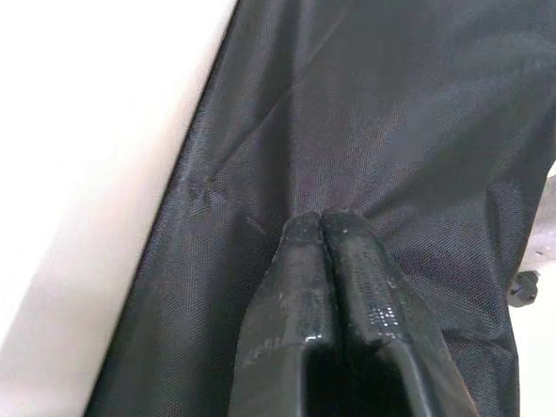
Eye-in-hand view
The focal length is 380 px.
Operator: what is distance of the spot at (252, 142) to the camera
Robot: 108 mm
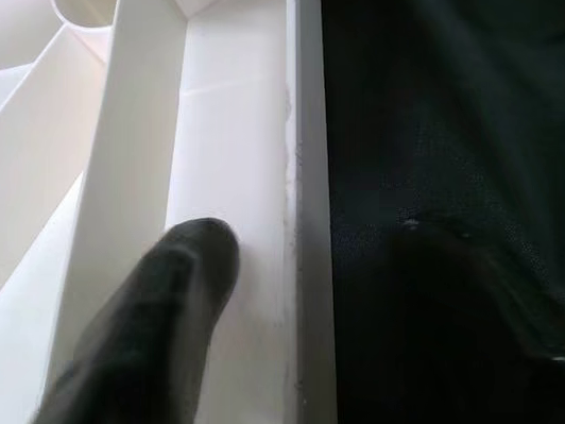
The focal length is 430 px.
Operator: what is distance of the spot at (119, 73) to the camera
Robot: 126 mm
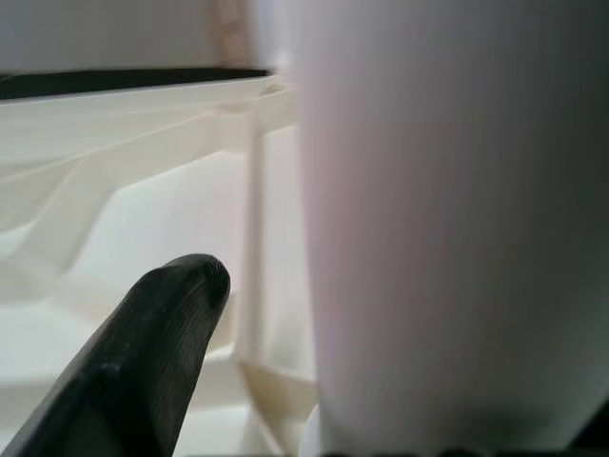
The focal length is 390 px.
Operator: what is distance of the spot at (91, 353) to the camera
Robot: 61 mm
